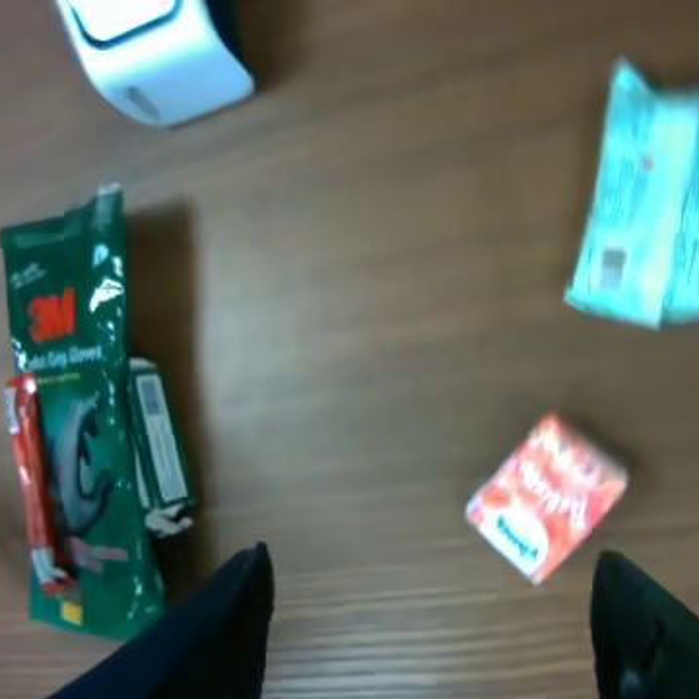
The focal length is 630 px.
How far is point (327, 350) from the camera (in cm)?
39.2
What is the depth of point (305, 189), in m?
0.40
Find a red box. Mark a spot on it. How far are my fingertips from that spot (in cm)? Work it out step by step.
Where the fingertips would meet: pixel (429, 579), depth ≈ 9.5 cm
Red box: pixel (548, 494), depth ≈ 32.7 cm
Forward = object depth − fingertip depth = 32.7 − 9.5 = 23.2 cm
Right of the fingertips ≈ 6.1 cm
Down from the fingertips ≈ 4.1 cm
Distance = √(forward² + right² + down²) = √(23.2² + 6.1² + 4.1²) = 24.3 cm
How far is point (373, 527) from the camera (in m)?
0.38
